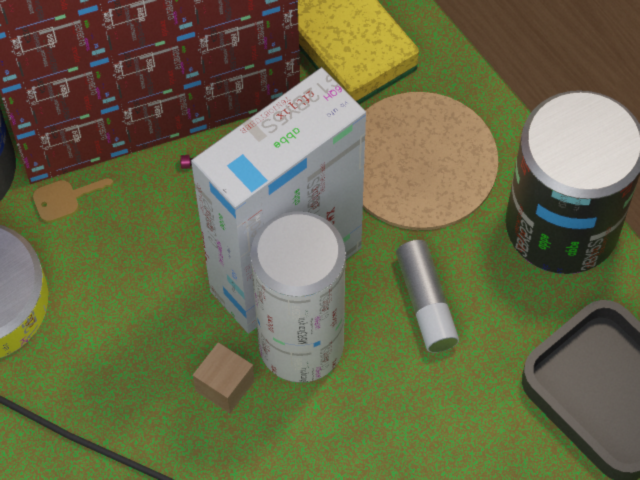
The picture puts the battery located at (427, 296) at a depth of 106.6 cm.
Of point (509, 18) and the can located at (299, 295), nearest the camera position is the can located at (299, 295).
From the sponge located at (355, 44) to the block located at (223, 378) it is 25.5 cm.
The block located at (223, 378) has a depth from the camera of 103.6 cm.
The camera sees point (546, 151) at a depth of 101.0 cm.
The sponge located at (355, 44) has a depth from the camera of 114.6 cm.
